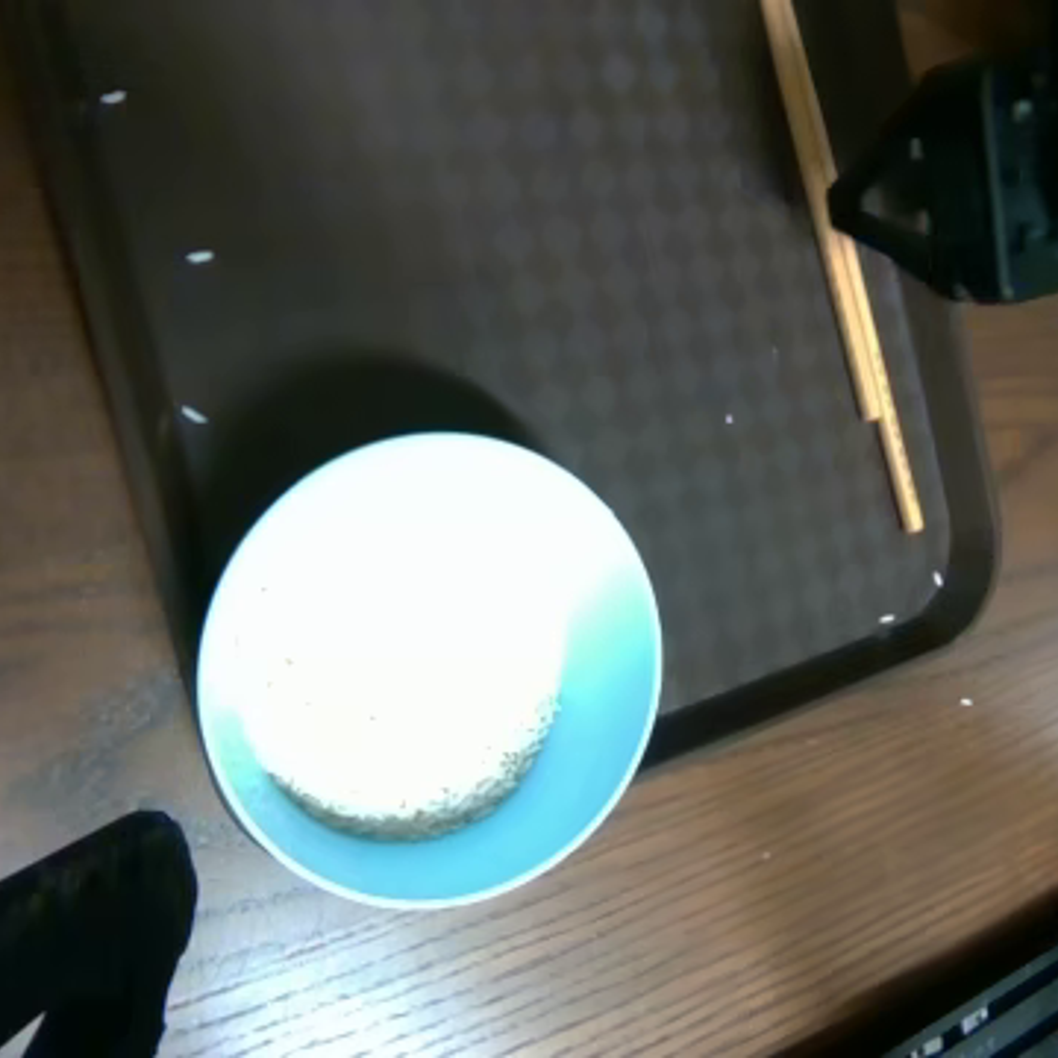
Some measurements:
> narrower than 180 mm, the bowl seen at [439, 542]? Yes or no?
yes
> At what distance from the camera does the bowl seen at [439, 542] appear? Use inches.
10.7 in
